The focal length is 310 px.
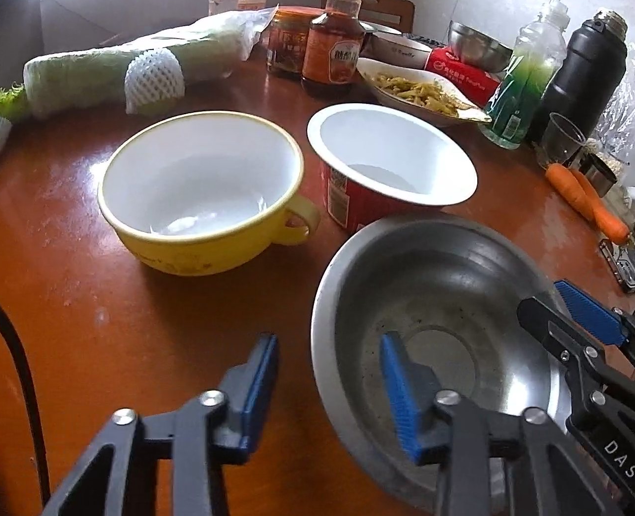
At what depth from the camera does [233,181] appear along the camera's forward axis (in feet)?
0.61

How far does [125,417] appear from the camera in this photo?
2.53 inches

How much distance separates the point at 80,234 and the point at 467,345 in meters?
0.26

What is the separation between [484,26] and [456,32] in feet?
2.21

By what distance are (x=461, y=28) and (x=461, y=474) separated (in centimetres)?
51.9

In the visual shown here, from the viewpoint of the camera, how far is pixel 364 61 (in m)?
0.36

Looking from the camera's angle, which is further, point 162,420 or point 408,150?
point 408,150

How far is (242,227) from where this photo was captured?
0.401ft

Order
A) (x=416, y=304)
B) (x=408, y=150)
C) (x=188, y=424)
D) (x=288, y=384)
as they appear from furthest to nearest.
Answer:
(x=408, y=150) > (x=416, y=304) > (x=288, y=384) > (x=188, y=424)

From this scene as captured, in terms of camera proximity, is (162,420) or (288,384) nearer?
(162,420)

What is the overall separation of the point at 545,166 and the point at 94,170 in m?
0.53

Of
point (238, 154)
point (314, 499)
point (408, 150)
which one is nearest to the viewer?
point (314, 499)

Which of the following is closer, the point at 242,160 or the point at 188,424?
the point at 188,424

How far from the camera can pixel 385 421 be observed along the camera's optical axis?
4.91 inches

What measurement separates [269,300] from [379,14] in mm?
1317

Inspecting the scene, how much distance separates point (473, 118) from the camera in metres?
0.30

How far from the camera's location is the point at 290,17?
28.2 cm

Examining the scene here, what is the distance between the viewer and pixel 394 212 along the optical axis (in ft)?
0.50

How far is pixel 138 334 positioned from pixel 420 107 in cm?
31.4

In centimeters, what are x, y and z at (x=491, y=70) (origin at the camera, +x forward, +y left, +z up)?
(34.4, -26.3, 29.1)

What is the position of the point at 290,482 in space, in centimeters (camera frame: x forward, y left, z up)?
(10.5, 1.3, -9.7)

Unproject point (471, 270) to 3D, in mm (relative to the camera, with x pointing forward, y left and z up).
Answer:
(158, -88, -7)

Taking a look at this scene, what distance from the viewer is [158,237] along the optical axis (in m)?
0.11
